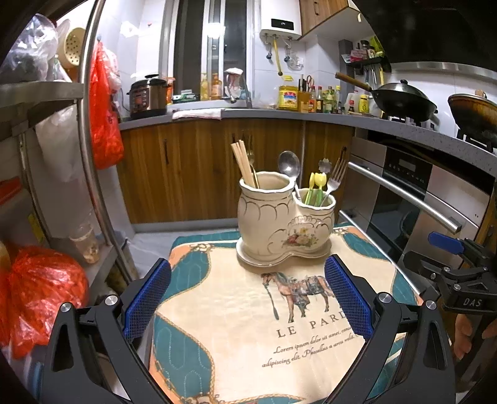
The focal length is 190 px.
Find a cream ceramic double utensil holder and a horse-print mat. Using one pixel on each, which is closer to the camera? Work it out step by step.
Cream ceramic double utensil holder: at (284, 222), depth ≈ 28.0 cm
Horse-print mat: at (248, 326), depth ≈ 22.4 cm
Comparison: 22.4 < 28.0
Closer to the camera: horse-print mat
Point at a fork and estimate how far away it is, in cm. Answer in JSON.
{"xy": [336, 173], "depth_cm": 33.7}
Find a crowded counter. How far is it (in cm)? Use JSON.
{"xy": [248, 112], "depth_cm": 97.6}
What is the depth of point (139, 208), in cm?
114.7
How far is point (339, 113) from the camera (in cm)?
113.4
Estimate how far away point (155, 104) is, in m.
1.001
